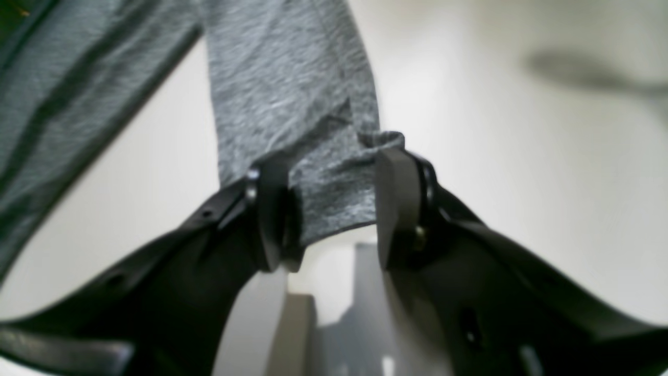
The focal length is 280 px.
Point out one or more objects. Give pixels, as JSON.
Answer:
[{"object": "cuff", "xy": [334, 203]}]

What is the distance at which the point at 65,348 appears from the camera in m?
0.040

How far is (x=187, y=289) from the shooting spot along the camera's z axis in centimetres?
6.6

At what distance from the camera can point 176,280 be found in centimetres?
6.2
